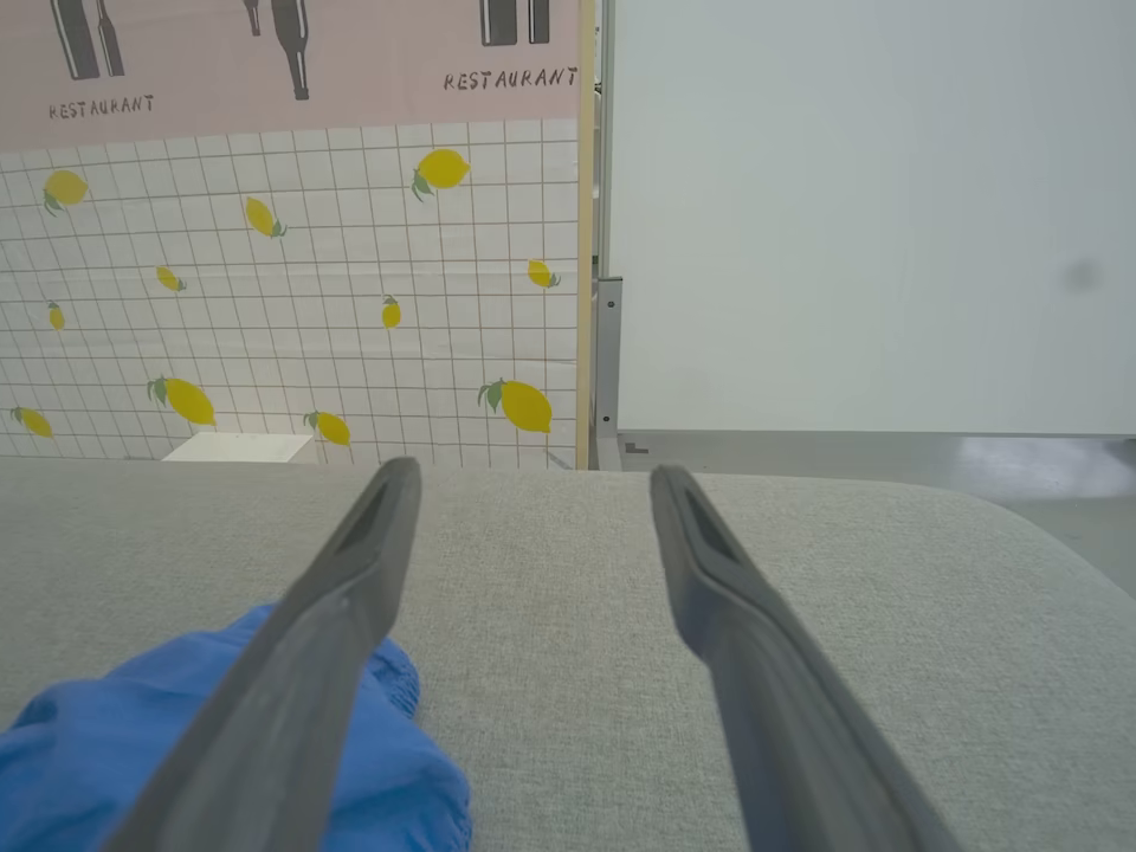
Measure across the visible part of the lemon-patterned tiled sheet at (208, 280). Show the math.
Physical size: about 47.2 cm
Endpoints: (204, 137), (213, 429)
Size in the image = sqrt((213 - 204)^2 + (429 - 137)^2) = 292 px
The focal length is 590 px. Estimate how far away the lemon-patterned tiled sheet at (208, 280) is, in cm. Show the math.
Depth = focal length * physical size / size in the image = 590 * 47.2 / 292 = 95.4 cm
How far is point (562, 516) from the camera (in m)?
0.378
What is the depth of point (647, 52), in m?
0.855
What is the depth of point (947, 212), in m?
0.895
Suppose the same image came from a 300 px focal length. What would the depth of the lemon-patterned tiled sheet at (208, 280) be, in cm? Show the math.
Depth = focal length * physical size / size in the image = 300 * 47.2 / 292 = 48.5 cm
